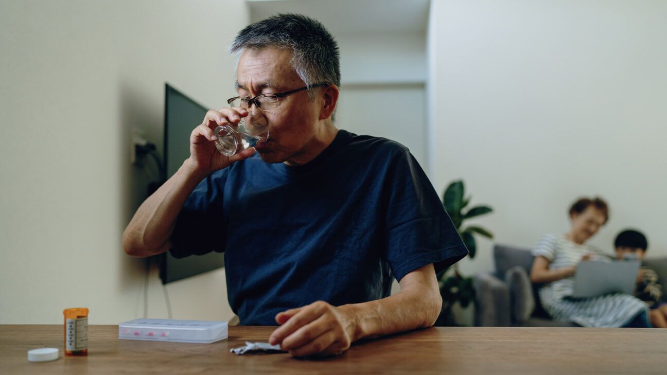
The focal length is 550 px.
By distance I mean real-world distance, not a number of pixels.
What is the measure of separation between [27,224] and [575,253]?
3429mm

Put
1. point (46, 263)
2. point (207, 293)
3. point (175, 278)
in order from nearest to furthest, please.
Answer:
1. point (46, 263)
2. point (175, 278)
3. point (207, 293)

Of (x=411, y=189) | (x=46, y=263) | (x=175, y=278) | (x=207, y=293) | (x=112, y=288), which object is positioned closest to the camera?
(x=411, y=189)

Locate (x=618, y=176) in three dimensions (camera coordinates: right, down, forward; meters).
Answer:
(2.35, -0.09, 4.52)

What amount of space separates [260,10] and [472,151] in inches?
87.8

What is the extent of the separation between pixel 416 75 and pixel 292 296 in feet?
14.7

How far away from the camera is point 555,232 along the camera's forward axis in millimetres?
4500

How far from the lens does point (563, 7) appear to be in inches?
182

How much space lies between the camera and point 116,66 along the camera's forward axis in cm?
210

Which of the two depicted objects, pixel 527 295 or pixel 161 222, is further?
pixel 527 295

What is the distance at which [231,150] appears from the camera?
1227mm

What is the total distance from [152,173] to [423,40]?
3.76 meters

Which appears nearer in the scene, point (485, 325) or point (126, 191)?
point (126, 191)

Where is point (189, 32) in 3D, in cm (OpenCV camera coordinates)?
(-80, -86, 304)

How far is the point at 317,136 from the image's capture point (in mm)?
1377

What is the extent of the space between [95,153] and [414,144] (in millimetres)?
3969

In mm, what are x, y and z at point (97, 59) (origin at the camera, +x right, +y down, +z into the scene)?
(-836, -451, 1940)

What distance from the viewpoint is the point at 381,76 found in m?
5.45

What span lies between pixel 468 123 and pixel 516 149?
1.48ft

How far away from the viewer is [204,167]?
1300mm

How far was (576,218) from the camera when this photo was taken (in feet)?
13.3

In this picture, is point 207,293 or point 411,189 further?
point 207,293

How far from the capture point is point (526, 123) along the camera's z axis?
461 centimetres
